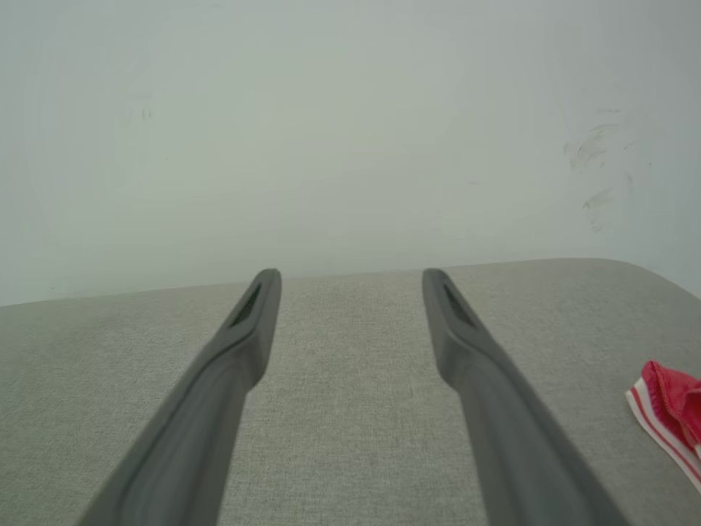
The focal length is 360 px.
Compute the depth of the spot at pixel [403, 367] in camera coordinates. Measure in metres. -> It's about 0.307 metres away.
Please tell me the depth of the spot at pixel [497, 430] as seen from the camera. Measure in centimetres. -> It's roughly 6.6 centimetres from the lens.
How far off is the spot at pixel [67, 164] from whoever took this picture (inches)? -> Roughly 26.1 inches.
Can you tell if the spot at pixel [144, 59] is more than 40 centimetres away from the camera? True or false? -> True.
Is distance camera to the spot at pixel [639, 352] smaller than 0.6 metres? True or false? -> True.
